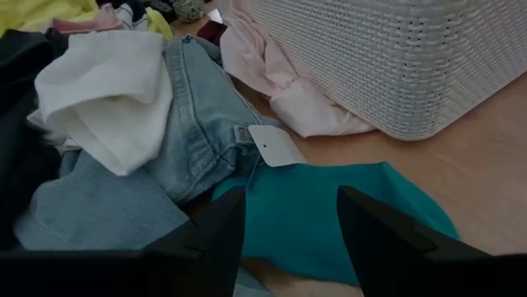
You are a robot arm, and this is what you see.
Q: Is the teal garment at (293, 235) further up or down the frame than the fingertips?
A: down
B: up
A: A
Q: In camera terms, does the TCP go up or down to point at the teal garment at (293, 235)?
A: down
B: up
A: A
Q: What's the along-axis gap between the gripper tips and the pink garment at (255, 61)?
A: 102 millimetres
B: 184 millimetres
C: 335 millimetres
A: B
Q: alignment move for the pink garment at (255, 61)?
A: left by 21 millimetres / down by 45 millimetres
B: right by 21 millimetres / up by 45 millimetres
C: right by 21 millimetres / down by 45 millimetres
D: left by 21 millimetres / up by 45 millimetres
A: D
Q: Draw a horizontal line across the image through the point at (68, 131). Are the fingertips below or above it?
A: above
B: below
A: B
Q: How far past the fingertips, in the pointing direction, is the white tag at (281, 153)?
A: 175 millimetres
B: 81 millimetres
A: B
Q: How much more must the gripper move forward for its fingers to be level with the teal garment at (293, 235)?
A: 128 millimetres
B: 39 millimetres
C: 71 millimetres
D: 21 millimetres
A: B
